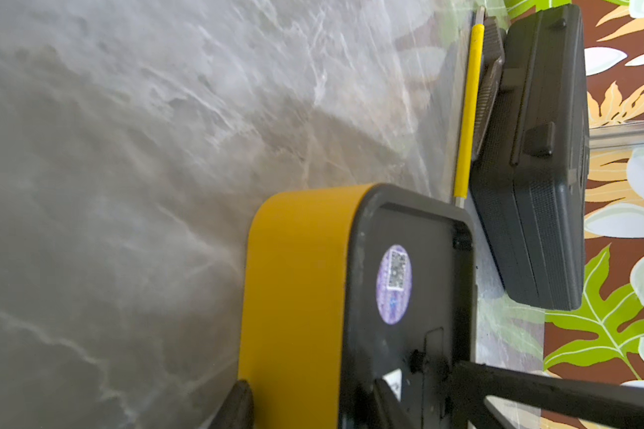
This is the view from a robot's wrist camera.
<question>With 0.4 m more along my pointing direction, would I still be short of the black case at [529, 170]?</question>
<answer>no</answer>
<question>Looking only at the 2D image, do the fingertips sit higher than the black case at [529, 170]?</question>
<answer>no</answer>
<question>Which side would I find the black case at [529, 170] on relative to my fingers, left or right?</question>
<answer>right</answer>
